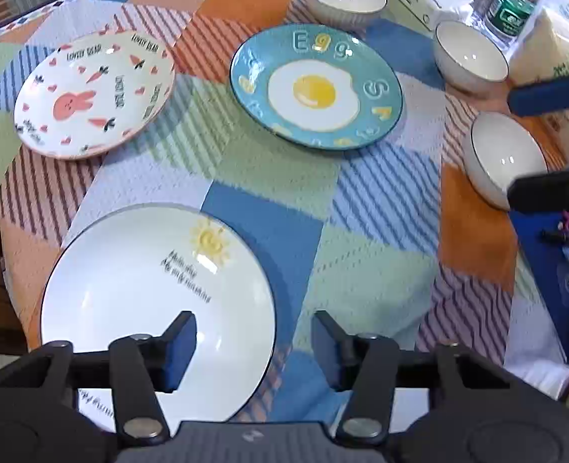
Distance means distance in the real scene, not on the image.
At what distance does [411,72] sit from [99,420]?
0.541 meters

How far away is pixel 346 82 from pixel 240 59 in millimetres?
131

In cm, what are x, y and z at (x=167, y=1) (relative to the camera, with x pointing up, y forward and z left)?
(35.1, 47.1, 17.0)

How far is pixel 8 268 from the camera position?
1.018 ft

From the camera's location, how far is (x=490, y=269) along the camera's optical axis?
0.373 meters

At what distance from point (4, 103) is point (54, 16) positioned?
0.188m

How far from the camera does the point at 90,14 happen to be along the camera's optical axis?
448mm

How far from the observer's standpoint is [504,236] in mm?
390

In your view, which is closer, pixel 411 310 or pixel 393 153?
pixel 411 310

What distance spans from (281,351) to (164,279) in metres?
0.123

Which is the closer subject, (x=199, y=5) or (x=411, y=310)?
(x=411, y=310)

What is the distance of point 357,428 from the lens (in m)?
0.063

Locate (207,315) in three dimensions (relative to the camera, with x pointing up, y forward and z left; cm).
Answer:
(-7.3, 31.4, 6.6)

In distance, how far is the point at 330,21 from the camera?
1.448 ft

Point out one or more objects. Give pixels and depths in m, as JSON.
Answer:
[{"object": "rabbit plate", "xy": [96, 95], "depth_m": 0.384}, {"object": "white sun plate", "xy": [154, 307], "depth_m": 0.311}, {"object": "patchwork table", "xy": [285, 183], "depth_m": 0.379}, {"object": "blue egg plate", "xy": [316, 85], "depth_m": 0.424}]

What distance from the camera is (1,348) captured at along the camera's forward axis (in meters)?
0.434

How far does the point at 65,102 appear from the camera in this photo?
376mm

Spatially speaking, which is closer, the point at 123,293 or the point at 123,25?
the point at 123,293
